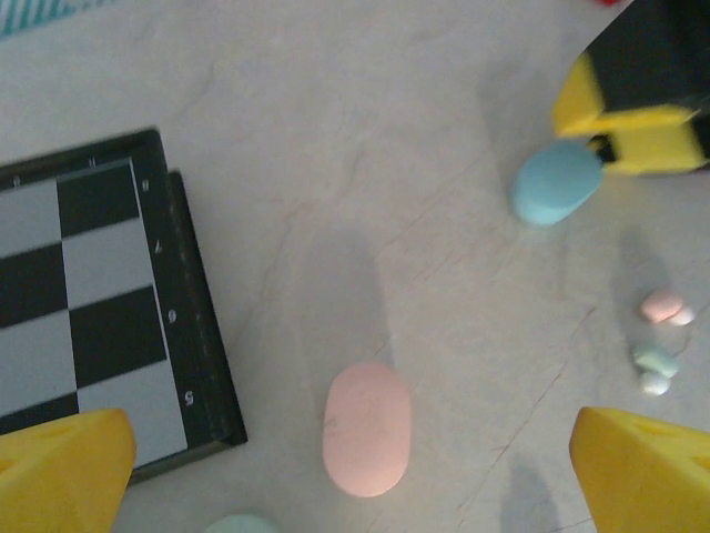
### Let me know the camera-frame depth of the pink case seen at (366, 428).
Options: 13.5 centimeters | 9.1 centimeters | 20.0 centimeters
20.0 centimeters

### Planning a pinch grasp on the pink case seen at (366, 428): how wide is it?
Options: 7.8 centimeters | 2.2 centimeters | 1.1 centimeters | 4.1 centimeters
4.1 centimeters

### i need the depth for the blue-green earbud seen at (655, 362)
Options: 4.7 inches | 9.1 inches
9.1 inches

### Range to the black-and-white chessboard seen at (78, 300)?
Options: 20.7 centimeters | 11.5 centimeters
20.7 centimeters

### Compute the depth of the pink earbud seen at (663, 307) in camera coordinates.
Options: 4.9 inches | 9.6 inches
9.6 inches

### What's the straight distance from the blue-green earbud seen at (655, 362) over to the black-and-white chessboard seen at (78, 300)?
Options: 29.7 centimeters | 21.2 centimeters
29.7 centimeters

